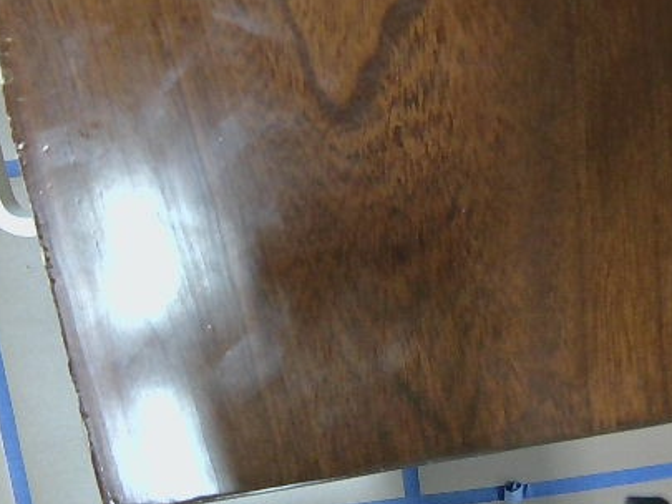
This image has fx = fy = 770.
How far from the camera would you say pixel (90, 483) is (centimeters)? No need to be exact. Answer in JSON.
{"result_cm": 48}
At what distance from the camera does pixel (377, 209) appear (centimeters)? No need to be exact. Answer in JSON.
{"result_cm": 24}
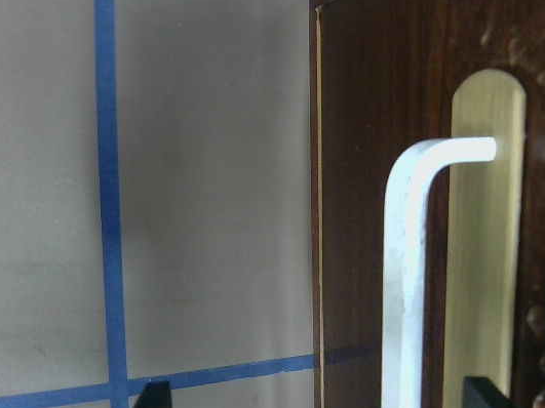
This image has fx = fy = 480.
How far from the camera would you say pixel (109, 174) is (centimeters)? No need to be exact. Answer in JSON.
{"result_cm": 26}
At what distance from the camera does pixel (439, 249) appear (centimeters)? No need to be exact. Answer in JSON.
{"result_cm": 17}
